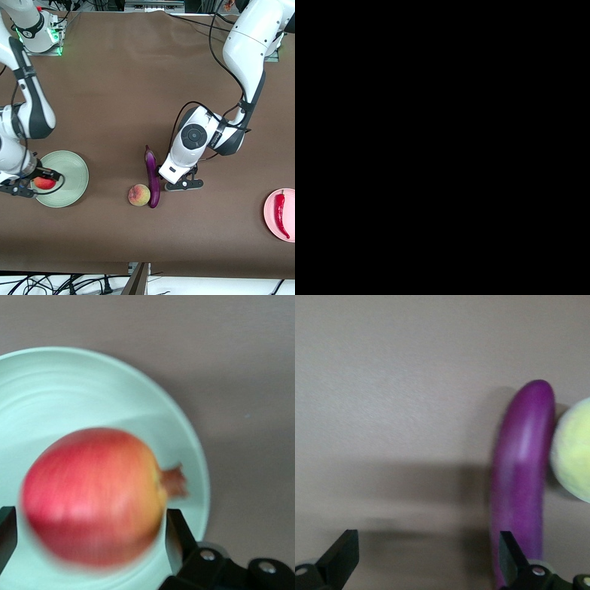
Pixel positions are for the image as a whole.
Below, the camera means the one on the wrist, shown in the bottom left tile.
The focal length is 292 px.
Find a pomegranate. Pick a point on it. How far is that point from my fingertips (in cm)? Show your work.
Where the fingertips would meet: pixel (93, 517), depth ≈ 16.4 cm
Pomegranate: pixel (96, 493), depth ≈ 12.9 cm
Ahead = object depth − fingertip depth = 12.9 − 16.4 = -3.5 cm
Right of the fingertips ≈ 0.4 cm
Down from the fingertips ≈ -2.4 cm
Straight-line distance = √(ahead² + right² + down²) = √((-3.5)² + 0.4² + (-2.4)²) = 4.3 cm
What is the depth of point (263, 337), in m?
0.23
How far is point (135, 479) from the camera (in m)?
0.14
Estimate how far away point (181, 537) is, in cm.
12.0
